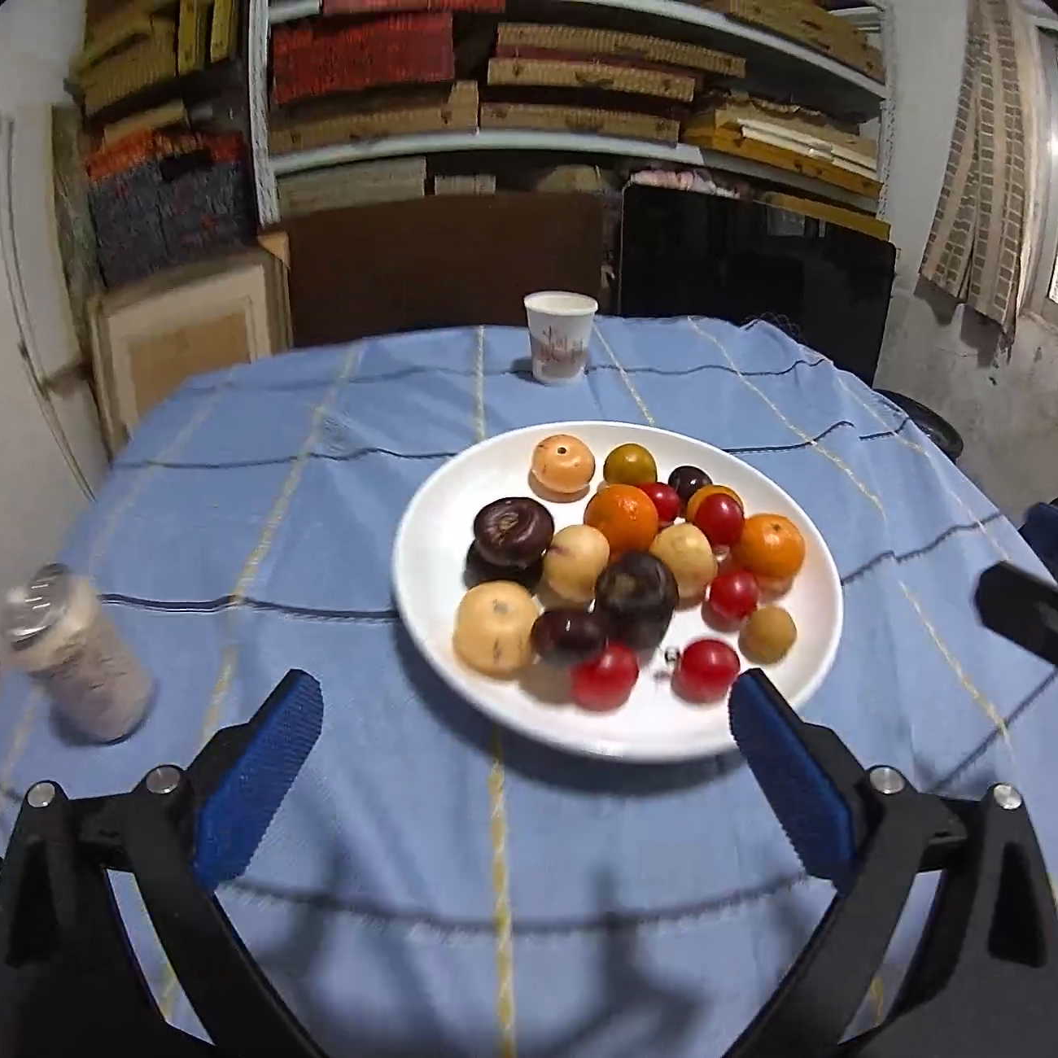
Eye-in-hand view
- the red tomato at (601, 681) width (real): 3.4 centimetres
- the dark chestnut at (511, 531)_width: 4.1 centimetres
